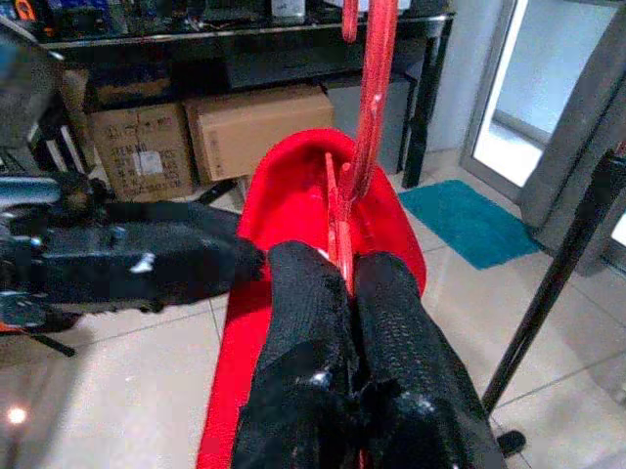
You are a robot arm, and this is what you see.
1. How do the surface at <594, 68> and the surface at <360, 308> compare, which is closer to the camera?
the surface at <360, 308>
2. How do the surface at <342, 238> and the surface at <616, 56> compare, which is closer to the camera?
the surface at <342, 238>
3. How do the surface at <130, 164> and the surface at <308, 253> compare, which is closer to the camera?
the surface at <308, 253>
